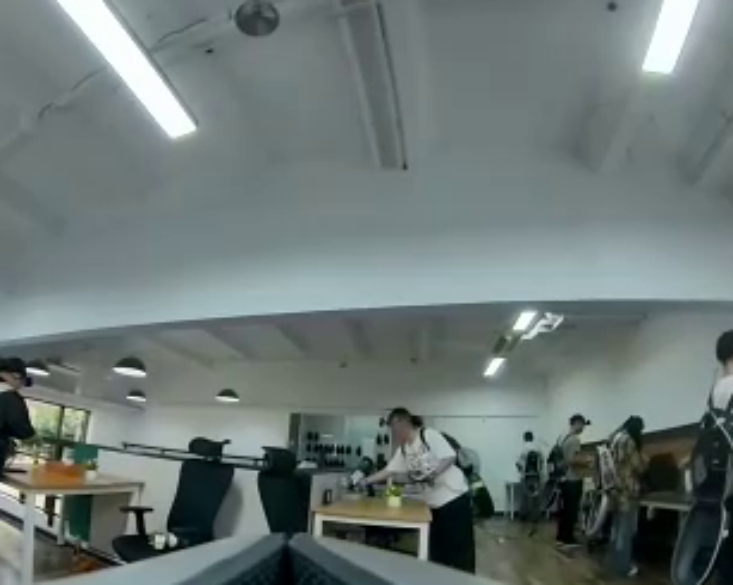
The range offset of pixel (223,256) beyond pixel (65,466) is 1.11 m.
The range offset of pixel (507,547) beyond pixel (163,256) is 0.79 m.
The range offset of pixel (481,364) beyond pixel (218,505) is 4.12 m.
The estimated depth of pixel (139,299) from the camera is 2.97 m.
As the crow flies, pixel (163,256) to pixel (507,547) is 5.31 m.
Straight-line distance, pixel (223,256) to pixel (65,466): 2.15 m.
